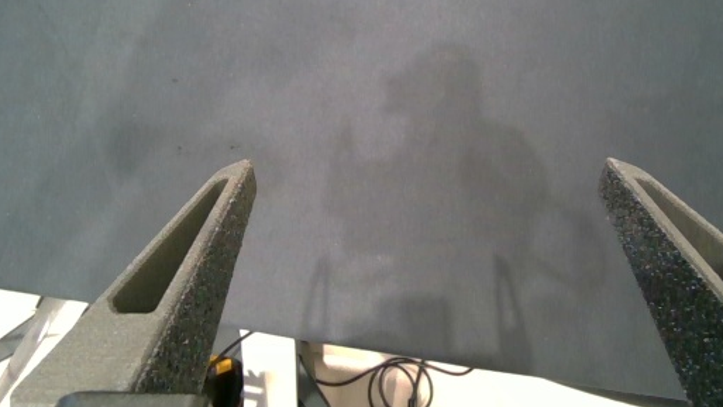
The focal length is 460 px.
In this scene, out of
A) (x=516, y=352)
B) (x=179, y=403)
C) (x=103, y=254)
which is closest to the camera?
(x=179, y=403)

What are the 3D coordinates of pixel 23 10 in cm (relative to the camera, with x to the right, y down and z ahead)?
(-22.1, -12.7, 30.7)

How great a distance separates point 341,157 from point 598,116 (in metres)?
0.161

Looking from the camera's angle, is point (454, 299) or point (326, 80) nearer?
point (454, 299)

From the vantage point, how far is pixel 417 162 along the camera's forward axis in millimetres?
276

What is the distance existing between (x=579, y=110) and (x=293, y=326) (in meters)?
0.217

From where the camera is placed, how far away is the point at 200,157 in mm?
284

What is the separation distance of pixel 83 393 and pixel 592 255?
26.3 centimetres

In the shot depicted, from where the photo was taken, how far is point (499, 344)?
25.6 centimetres

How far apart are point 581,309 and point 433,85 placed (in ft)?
0.525

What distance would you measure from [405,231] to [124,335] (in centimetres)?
20.5

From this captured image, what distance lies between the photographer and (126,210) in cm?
28.1

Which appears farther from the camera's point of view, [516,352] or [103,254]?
[103,254]

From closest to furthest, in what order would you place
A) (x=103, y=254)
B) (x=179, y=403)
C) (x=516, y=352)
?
(x=179, y=403), (x=516, y=352), (x=103, y=254)

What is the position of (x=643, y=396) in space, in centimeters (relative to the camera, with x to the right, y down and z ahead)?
(15.8, 10.8, 24.8)

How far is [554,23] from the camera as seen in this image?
0.287 metres

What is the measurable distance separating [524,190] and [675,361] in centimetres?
18.8

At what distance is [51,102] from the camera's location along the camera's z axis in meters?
0.295

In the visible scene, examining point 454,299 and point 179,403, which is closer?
point 179,403

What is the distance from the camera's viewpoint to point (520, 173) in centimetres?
27.2

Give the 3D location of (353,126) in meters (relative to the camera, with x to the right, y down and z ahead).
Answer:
(-0.005, -0.048, 0.282)

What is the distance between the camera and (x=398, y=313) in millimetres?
262

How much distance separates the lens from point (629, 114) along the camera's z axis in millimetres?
275
